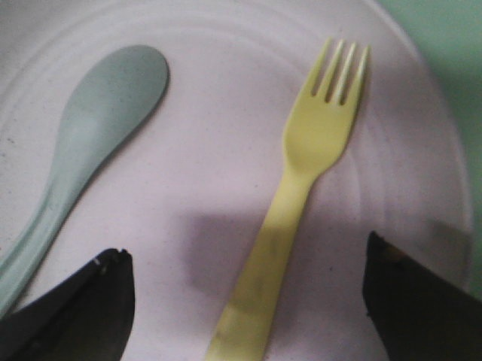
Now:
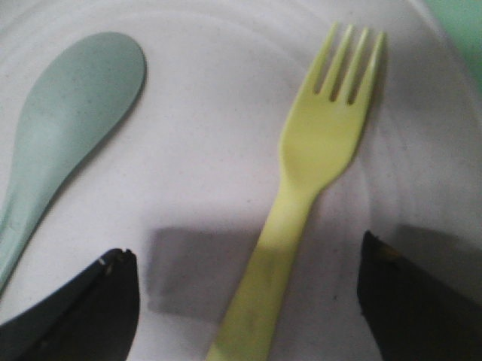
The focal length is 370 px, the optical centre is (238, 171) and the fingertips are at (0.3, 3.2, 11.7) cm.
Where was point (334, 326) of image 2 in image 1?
[330, 294]
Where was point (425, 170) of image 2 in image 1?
[404, 160]
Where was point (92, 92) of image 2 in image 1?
[124, 93]
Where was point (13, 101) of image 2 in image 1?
[55, 101]
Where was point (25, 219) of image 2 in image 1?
[63, 200]
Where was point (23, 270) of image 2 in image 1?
[60, 246]
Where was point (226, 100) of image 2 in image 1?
[236, 101]
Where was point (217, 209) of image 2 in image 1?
[229, 193]
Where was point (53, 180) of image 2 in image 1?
[88, 167]
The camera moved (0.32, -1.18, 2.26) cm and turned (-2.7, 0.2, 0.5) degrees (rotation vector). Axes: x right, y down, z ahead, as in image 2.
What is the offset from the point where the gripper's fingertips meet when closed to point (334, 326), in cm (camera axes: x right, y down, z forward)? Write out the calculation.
Match in image 1: (330, 294)
Lens distortion: small
With the camera's turn undone = (330, 294) rotated by (2.7, -0.2, -0.5) degrees = (328, 274)
Shift in y = 274 - 326 = -52 px
Pixels from centre = 274 - 171 = 103 px
Depth = (focal length · move down - pixels from centre · move ahead) / shift = (370 · (-1.18) - 103 · 2.26) / (-52) = (-436.6 - 232.78) / (-52) = -669.38 / (-52) = 12.9 cm
Right of the camera = (x - centre x) · depth / focal length = (334 - 238) · 12.9 / 370 = 3.3 cm
Down from the camera = (y - centre y) · depth / focal length = (326 - 171) · 12.9 / 370 = 5.4 cm
Offset = (right, down, depth) - fingertips = (3.3, 5.4, 12.9) - (0.3, 3.2, 11.7) = (3.0, 2.2, 1.2) cm
Between the fingers? no
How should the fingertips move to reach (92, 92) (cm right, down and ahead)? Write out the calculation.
Match in image 1: (124, 93)
Lens distortion: small
With the camera's turn undone = (124, 93) rotated by (2.7, -0.2, -0.5) degrees = (121, 76)
Shift in x = 121 - 92 = 29 px
Pixels from centre = 121 - 238 = -117 px
Depth = (focal length · move right - pixels from centre · move ahead) / shift = (370 · 0.32 - (-117) · 2.26) / 29 = (118.4 - (-264.42)) / 29 = 382.82 / 29 = 13.2 cm
Right of the camera = (x - centre x) · depth / focal length = (92 - 238) · 13.2 / 370 = -5.2 cm
Down from the camera = (y - centre y) · depth / focal length = (92 - 171) · 13.2 / 370 = -2.8 cm
Offset = (right, down, depth) - fingertips = (-5.2, -2.8, 13.2) - (0.3, 3.2, 11.7) = (-5.5, -6.0, 1.5) cm
Between the fingers? no
